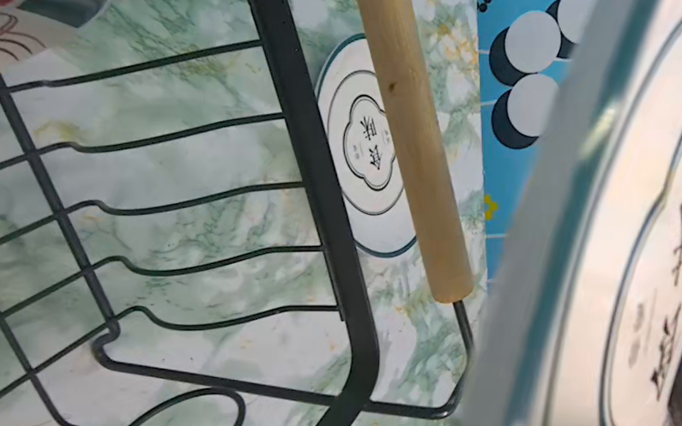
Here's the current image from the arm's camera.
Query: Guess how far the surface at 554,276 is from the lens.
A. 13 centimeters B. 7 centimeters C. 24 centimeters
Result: B
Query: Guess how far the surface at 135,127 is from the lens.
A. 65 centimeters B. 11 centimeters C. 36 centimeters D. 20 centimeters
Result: C
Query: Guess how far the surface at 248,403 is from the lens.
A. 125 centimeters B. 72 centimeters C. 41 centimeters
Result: C
